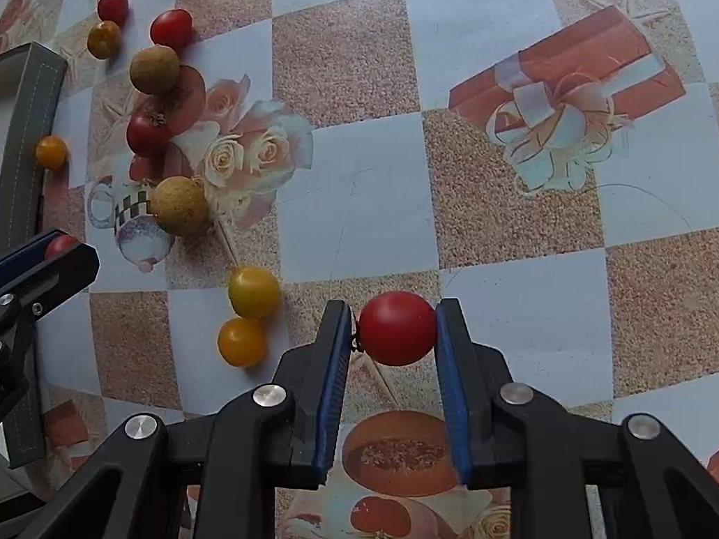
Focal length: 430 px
[request] In camera-relative terms, what left/right, up/down and forward/back movement carries the yellow cherry tomato seen at 243,345 to the position of the red tomato seen at 398,329? Use inches. Positive means left and down and forward.
[reply] [-2.4, -1.0, -2.1]
[request] Can you tell me if the red tomato seen at 398,329 is narrow enough for a gripper that opens to 0.38 inches? (Y/N)
[reply] N
